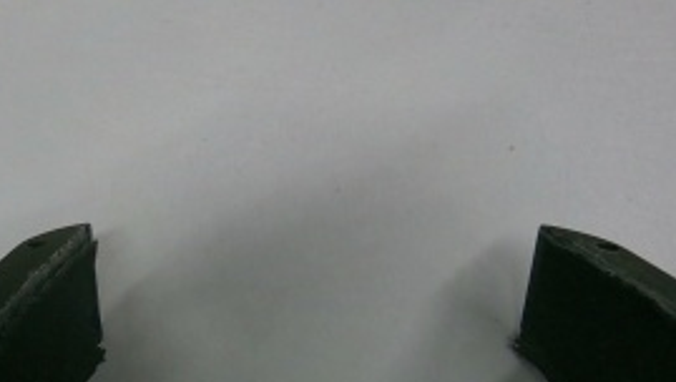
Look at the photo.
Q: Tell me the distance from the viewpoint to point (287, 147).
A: around 157 mm
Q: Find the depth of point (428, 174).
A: around 158 mm
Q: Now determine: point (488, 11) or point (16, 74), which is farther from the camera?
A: point (488, 11)
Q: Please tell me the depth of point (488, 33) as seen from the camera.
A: around 186 mm
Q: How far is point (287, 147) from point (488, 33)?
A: around 79 mm
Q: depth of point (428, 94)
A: around 172 mm
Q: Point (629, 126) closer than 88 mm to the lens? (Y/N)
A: N
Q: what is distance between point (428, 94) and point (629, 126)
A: around 59 mm
